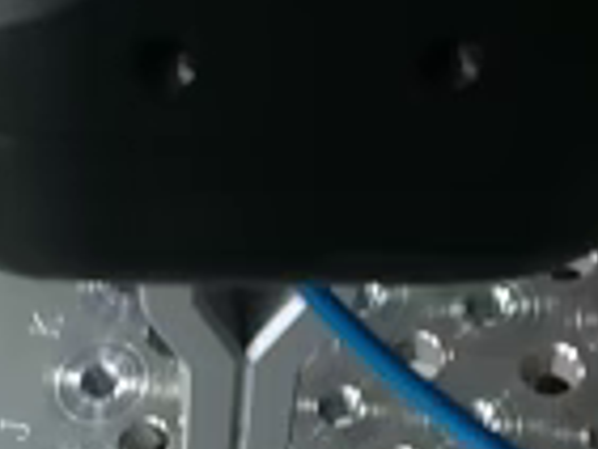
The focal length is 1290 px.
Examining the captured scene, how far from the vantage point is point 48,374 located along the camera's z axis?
8.36 inches

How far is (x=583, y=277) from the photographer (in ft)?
0.68

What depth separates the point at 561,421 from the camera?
19.5 centimetres

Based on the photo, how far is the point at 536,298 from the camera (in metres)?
0.21

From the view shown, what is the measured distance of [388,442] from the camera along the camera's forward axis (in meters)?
0.20

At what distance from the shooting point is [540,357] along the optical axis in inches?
7.99

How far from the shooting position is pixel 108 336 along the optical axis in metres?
0.21

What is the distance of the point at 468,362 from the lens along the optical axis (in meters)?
0.20
